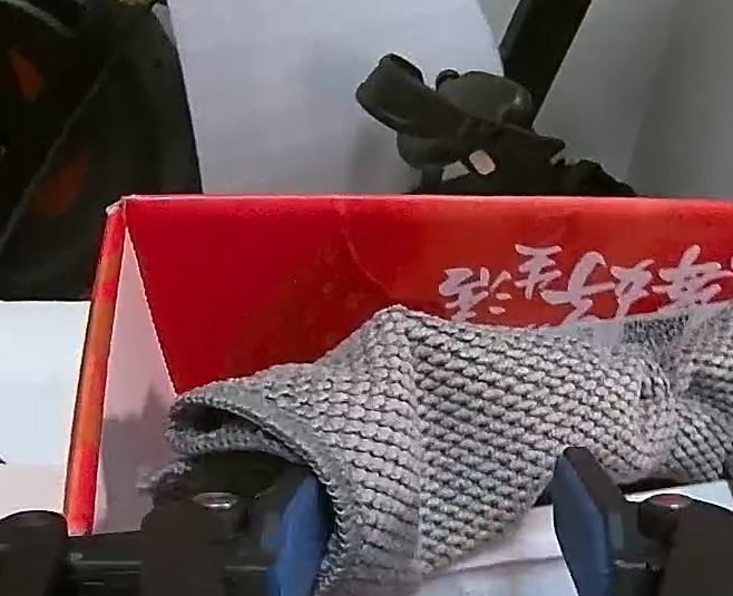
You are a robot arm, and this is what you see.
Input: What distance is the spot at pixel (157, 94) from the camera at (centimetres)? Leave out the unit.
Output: 75.0
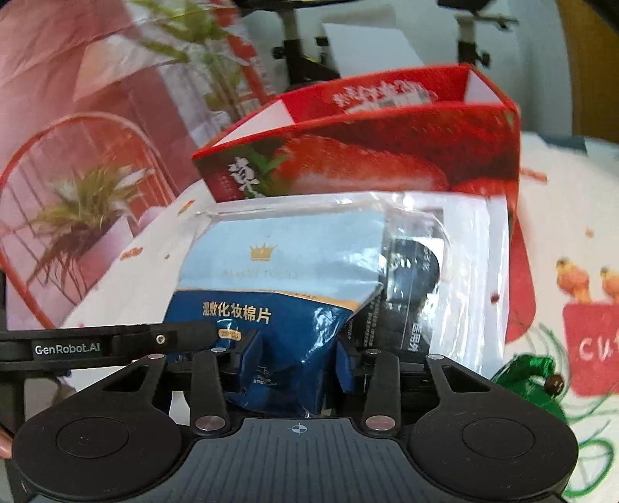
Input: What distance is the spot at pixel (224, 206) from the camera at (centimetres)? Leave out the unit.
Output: 29.8
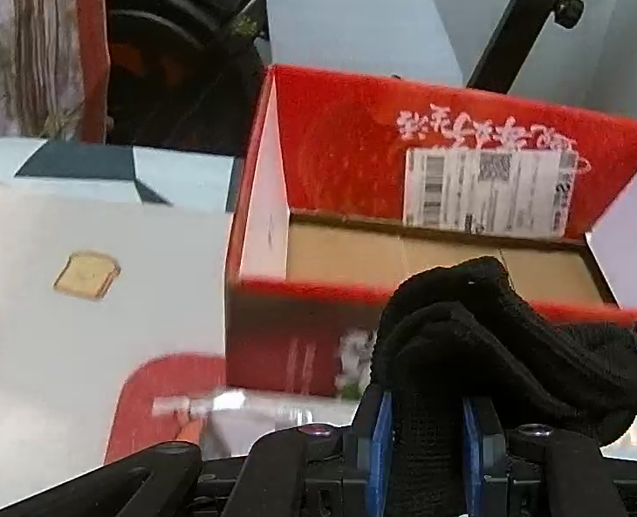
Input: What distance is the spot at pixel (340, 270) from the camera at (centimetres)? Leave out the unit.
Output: 45.9
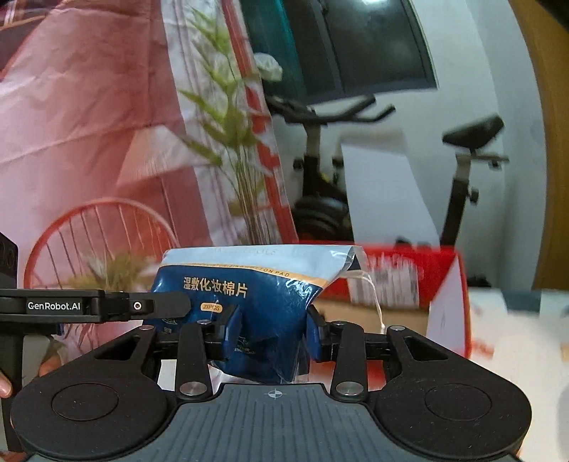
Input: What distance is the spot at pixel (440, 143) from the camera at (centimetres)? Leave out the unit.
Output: 91.0
